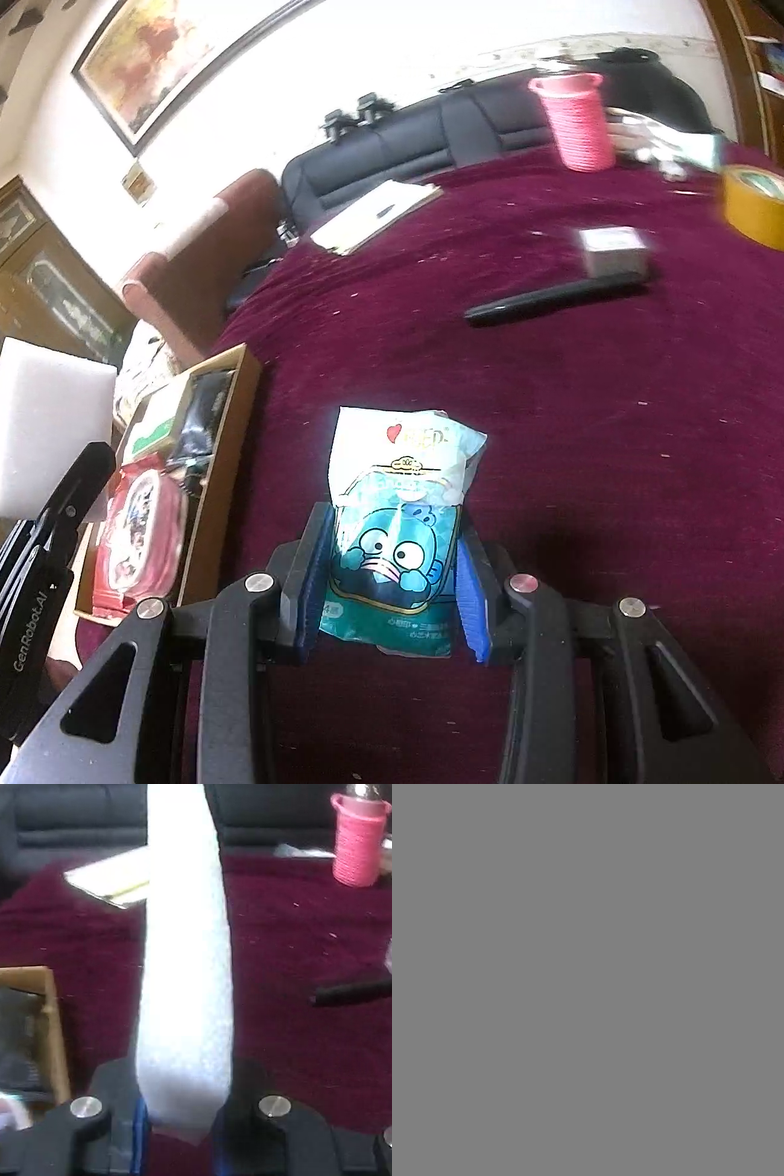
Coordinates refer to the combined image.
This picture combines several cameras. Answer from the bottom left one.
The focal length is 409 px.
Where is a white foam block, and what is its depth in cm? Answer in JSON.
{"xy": [185, 965], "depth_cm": 7.8}
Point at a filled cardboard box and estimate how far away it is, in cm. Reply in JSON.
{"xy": [49, 1005], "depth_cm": 31.0}
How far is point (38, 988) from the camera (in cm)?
34.6
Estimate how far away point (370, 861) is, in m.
0.606
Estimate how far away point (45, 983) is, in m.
0.341
